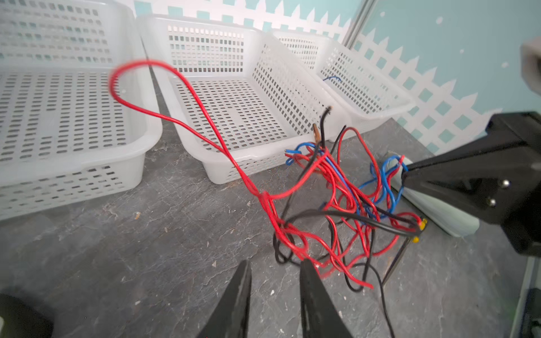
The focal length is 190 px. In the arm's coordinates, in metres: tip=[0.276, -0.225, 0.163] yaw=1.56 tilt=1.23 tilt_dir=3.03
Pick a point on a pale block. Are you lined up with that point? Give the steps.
Pale block: pixel (439, 210)
Spot straight below the gripper: (234, 314)
Offset right in the image: about 0.360 m
Offset up in the image: about 0.149 m
Image right, in the arm's axes = (cos(yaw), sin(yaw)) = (cos(1.56), sin(1.56)) = (0.011, 1.000)
Image up, in the arm's axes = (-sin(yaw), cos(yaw)) = (-1.000, 0.011)
Move = offset right * image right + offset up * image up = 0.360 * (0.011, 1.000) + 0.149 * (-1.000, 0.011) = (-0.145, 0.362) m
Target = tip + move = (0.276, -0.225) + (-0.145, 0.362) = (0.131, 0.137) m
Length of the move = sqrt((-0.145)^2 + 0.362^2) = 0.390 m
Lined up (within 0.02 m)? 0.390 >= 0.02, so no
